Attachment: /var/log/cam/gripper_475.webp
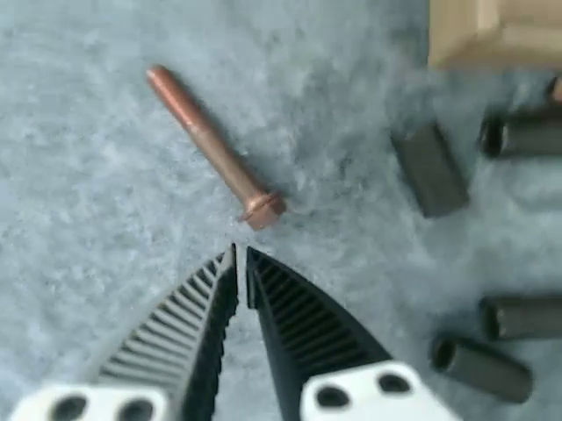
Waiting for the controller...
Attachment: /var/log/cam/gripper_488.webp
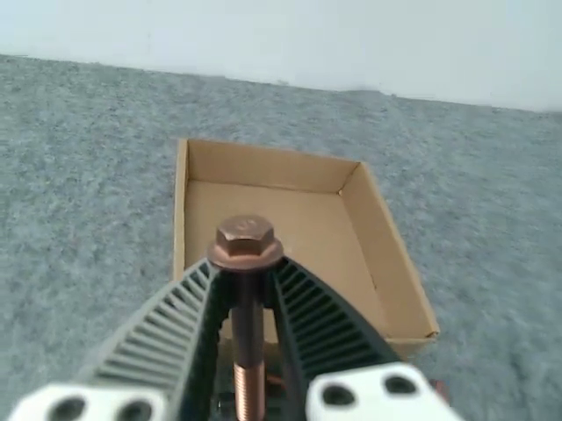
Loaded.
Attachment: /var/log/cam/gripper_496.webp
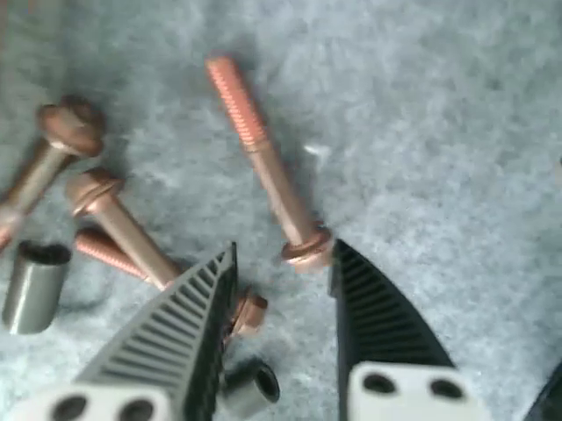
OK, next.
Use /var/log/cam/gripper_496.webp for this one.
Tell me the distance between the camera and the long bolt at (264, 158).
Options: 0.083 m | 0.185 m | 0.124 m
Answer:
0.124 m
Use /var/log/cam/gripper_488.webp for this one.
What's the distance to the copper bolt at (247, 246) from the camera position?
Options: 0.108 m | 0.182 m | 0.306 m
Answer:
0.108 m
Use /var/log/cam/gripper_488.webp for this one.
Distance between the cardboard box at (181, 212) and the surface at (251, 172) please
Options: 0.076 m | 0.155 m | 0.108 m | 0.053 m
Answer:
0.076 m
